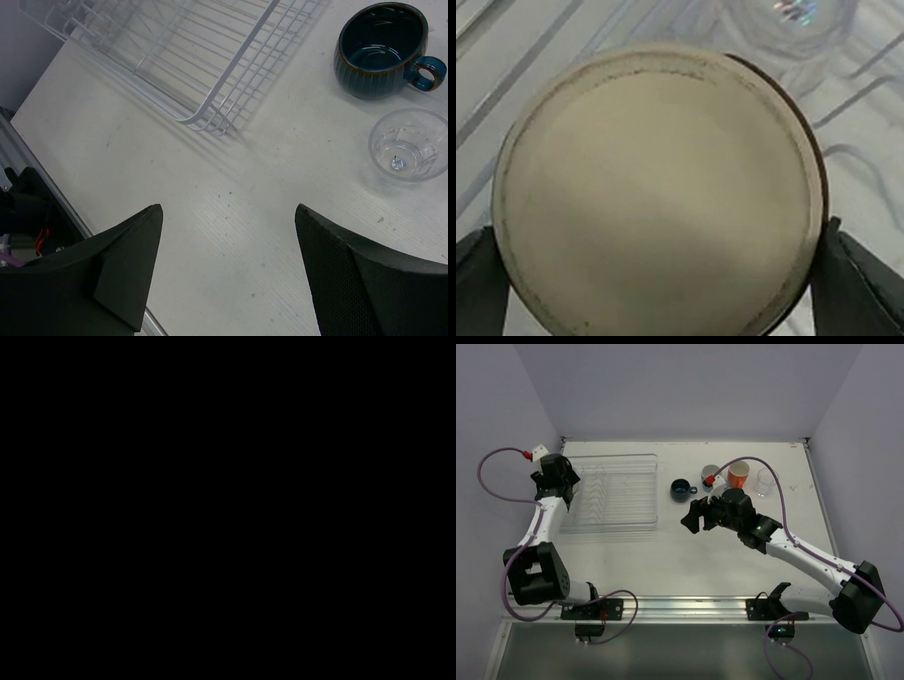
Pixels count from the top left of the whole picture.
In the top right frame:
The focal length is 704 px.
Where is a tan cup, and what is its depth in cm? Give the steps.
Position in the image: (658, 203)
Opposite edges: (492, 209), (827, 209)
Size in the image = 827 - 492 = 335 px
Physical size ~ 6.3 cm
Distance = focal length * physical size / size in the image = 704 * 6.3 / 335 = 13.2 cm
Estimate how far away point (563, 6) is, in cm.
32.5
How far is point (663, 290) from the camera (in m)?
0.132
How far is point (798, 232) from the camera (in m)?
0.132
